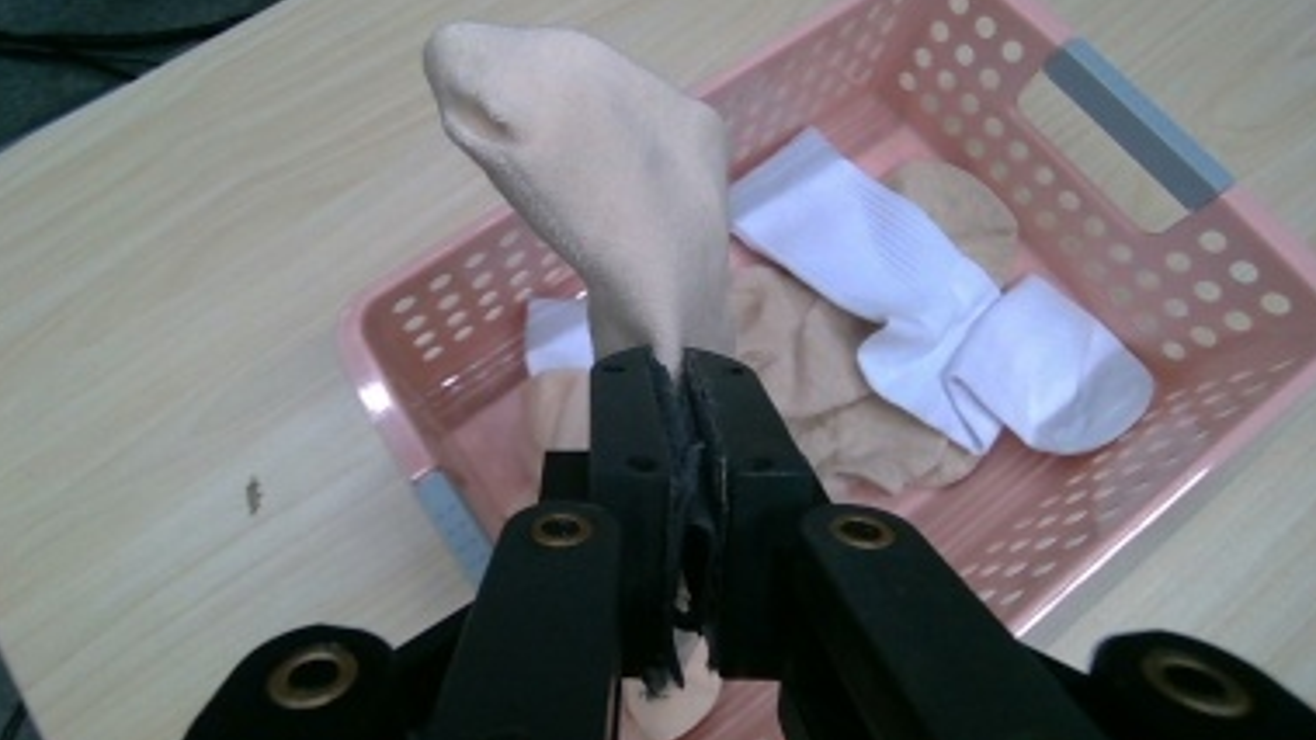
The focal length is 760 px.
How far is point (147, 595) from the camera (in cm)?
30.5
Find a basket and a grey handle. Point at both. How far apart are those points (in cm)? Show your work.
Basket: at (911, 67), depth ≈ 34.8 cm
Grey handle: at (1088, 78), depth ≈ 28.6 cm
Gap across the image ≈ 5.2 cm
Depth gap = 34.8 − 28.6 = 6.2 cm
Total distance = √(gap across the image² + depth gap²) = √(5.2² + 6.2²) = 8.1 cm
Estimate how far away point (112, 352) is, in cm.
33.5
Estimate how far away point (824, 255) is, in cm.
33.0
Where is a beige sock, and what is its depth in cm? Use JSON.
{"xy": [598, 147], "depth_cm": 12.0}
